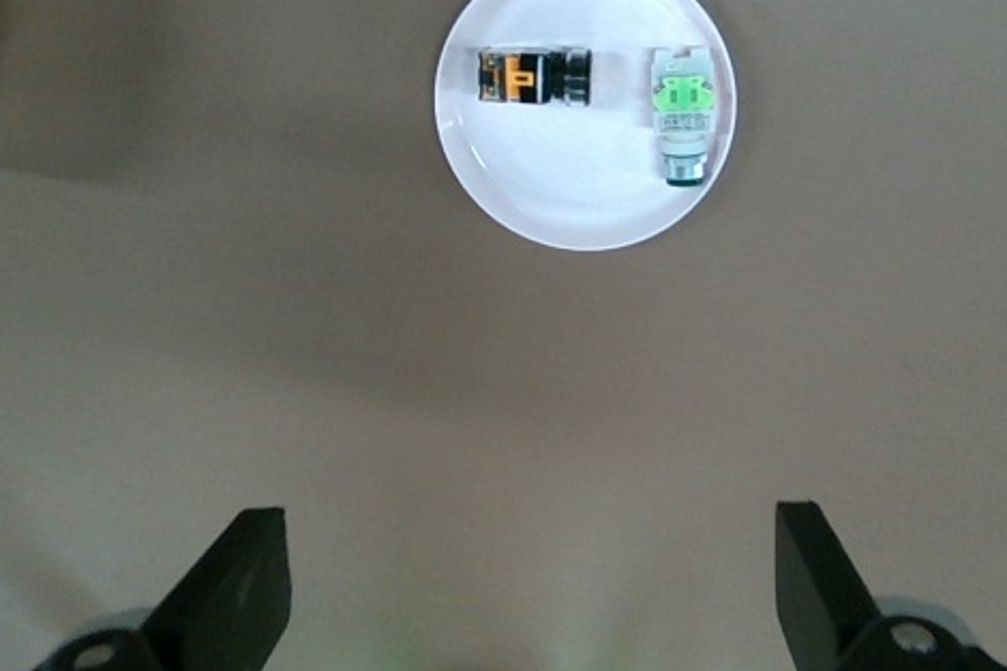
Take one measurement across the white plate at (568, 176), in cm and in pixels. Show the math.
Physical size ≈ 18.3 cm
Edge pixels: (436, 100), (735, 100)
Size in the image = 735 - 436 = 299 px
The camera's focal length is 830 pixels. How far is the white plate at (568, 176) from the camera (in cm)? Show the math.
Distance = focal length * physical size / size in the image = 830 * 18.3 / 299 = 50.8 cm
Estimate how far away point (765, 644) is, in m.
0.644
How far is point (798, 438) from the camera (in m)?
0.583
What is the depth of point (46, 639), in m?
0.710
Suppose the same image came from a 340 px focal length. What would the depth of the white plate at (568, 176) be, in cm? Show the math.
Distance = focal length * physical size / size in the image = 340 * 18.3 / 299 = 20.8 cm
